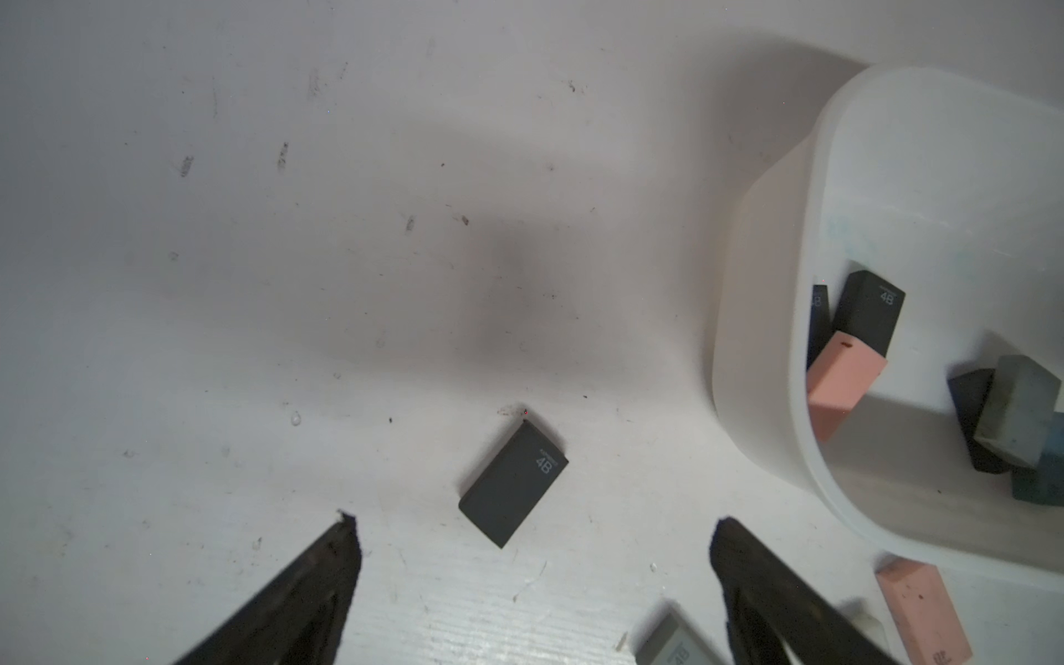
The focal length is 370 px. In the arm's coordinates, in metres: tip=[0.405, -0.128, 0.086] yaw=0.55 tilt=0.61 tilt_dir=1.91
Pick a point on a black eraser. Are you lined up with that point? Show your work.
Black eraser: at (513, 485)
Going straight down, the gripper lands at: (508, 472)
Offset right in the picture ~ 0.003 m
Offset up in the picture ~ -0.005 m
Picture right, in the arm's axes = (cos(yaw), sin(yaw)) = (cos(0.55), sin(0.55)) = (0.853, 0.523)
Picture up, in the arm's axes = (-sin(yaw), cos(yaw)) = (-0.523, 0.853)
Move = offset right * picture right + offset up * picture up = 0.003 * (0.853, 0.523) + (-0.005) * (-0.523, 0.853) = (0.005, -0.003) m
Target = tip + move = (0.405, -0.128) + (0.005, -0.003) = (0.410, -0.131) m
Distance to move = sqrt(0.005**2 + (-0.003)**2) = 0.006 m
Lined up (within 0.02 m)? 0.006 < 0.02, so yes
